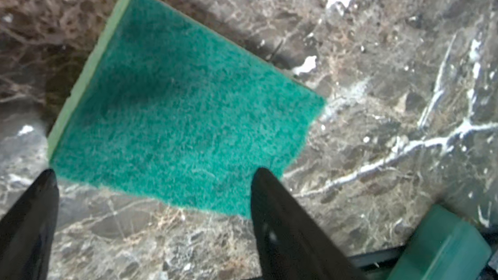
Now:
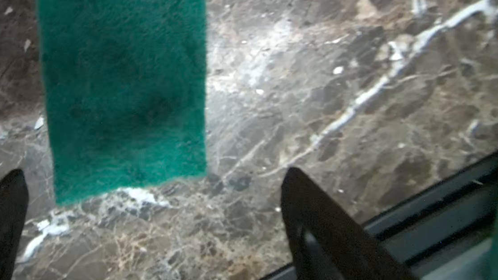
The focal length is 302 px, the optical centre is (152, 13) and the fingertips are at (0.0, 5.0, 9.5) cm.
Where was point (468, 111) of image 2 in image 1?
[401, 210]
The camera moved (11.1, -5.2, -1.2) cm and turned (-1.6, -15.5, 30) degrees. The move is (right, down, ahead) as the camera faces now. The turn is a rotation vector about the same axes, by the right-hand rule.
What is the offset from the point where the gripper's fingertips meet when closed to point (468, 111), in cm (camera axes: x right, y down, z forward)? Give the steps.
Same point in image 1: (401, 210)
Lens distortion: small
Without the rotation = (401, 210) rotated by (1.6, 15.5, -30) degrees = (679, 41)
Disparity in x = 679 - 468 = 211 px
Pixels from centre = 679 - 152 = 527 px
Depth = (focal length · move right - pixels from centre · move ahead) / disparity = (302 · 11.1 - 527 · (-1.2)) / 211 = (3352.2 - (-632.4)) / 211 = 3984.6 / 211 = 18.9 cm
Right of the camera ≈ 19.8 cm
Down from the camera ≈ 5.8 cm
Offset = (right, down, depth) - fingertips = (19.8, 5.8, 18.9) - (0.0, 5.0, 9.5) = (19.8, 0.8, 9.4) cm
Between the fingers? no
